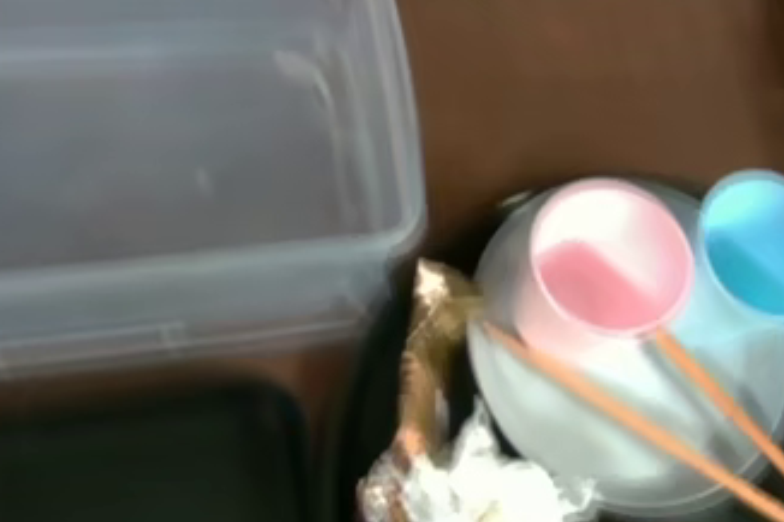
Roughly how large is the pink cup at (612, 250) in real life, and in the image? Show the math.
Actual size: about 8.1 cm
Endpoints: (592, 350), (626, 183)
Size in the image = sqrt((626 - 592)^2 + (350 - 183)^2) = 170 px
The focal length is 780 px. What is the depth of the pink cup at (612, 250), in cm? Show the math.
Depth = focal length * actual size / size in the image = 780 * 8.1 / 170 = 37.2 cm
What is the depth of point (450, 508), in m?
0.39
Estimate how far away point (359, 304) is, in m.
0.42
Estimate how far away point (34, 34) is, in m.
0.42
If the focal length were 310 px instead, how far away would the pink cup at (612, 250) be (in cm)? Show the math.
Depth = focal length * actual size / size in the image = 310 * 8.1 / 170 = 14.8 cm
